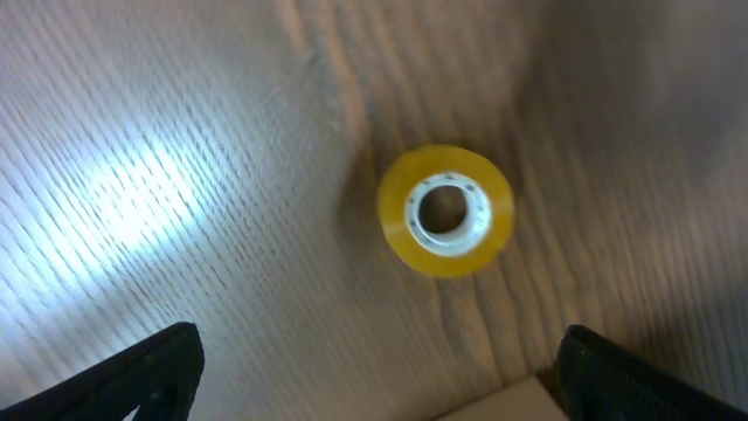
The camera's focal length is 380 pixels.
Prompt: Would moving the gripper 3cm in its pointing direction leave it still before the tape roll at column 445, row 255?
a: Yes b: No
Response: a

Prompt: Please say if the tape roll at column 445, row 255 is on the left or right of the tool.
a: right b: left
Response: a

